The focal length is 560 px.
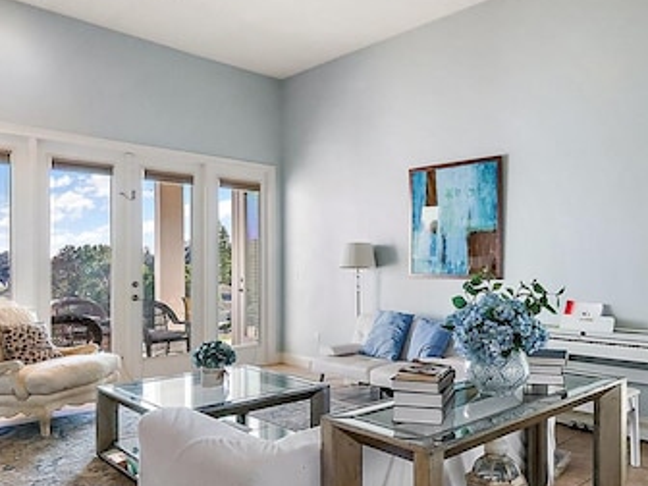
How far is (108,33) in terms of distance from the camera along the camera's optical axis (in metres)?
5.61

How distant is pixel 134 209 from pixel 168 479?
4.22m

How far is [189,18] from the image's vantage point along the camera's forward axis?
17.3ft

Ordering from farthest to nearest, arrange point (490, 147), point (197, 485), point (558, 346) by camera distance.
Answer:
point (490, 147) > point (558, 346) > point (197, 485)

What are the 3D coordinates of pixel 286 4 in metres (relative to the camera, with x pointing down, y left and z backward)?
(-2.00, 0.28, -4.87)

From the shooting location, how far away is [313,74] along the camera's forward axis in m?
6.36

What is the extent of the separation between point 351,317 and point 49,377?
2.73 metres

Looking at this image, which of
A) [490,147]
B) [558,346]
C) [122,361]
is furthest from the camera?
[122,361]

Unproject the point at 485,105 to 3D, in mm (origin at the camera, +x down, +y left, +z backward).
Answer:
(-1158, -1364, -4552)

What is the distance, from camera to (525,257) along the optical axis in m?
4.22

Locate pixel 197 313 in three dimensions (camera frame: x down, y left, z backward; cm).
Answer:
(75, 128, -619)

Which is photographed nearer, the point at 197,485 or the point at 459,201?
the point at 197,485

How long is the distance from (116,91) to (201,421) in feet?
14.4

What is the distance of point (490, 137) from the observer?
4.50 meters

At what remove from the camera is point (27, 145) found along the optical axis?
17.3 feet

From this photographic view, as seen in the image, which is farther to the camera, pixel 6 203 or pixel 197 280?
pixel 197 280

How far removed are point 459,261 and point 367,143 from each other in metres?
1.67

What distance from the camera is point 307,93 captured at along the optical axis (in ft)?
21.1

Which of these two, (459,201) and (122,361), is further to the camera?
(122,361)

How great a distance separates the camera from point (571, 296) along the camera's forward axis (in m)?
3.89

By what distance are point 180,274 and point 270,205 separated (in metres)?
1.30

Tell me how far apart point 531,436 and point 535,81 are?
9.45ft

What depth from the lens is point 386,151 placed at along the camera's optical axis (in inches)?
215
